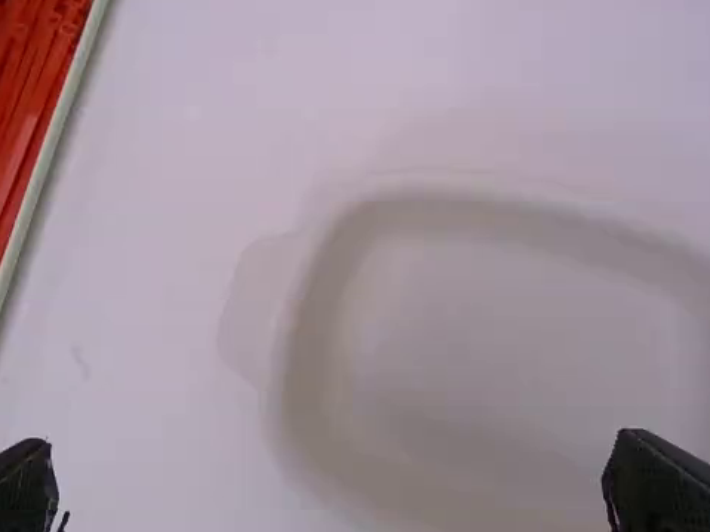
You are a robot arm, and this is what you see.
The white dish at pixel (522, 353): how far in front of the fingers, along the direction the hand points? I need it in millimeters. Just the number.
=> 142
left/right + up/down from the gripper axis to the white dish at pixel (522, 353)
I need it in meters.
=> 0.083 to the right / 0.078 down
